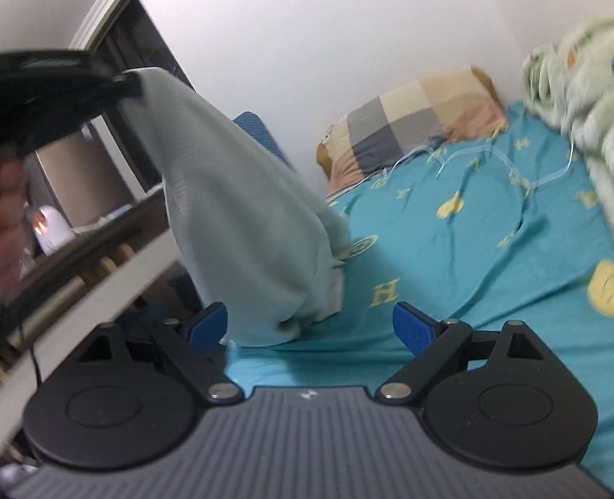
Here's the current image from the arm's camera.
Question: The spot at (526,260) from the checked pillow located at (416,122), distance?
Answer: 0.80 m.

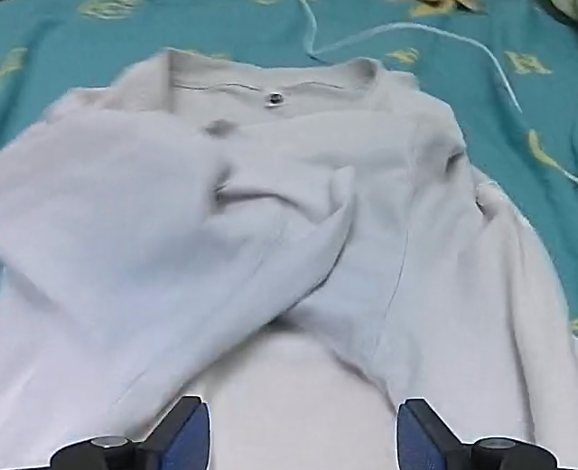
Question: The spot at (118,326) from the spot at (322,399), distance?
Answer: 0.10 m.

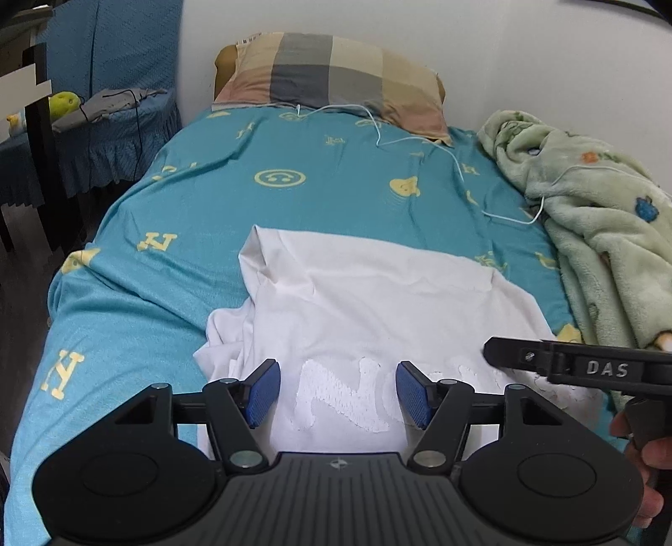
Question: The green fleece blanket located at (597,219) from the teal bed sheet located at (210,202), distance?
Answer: 0.56 m.

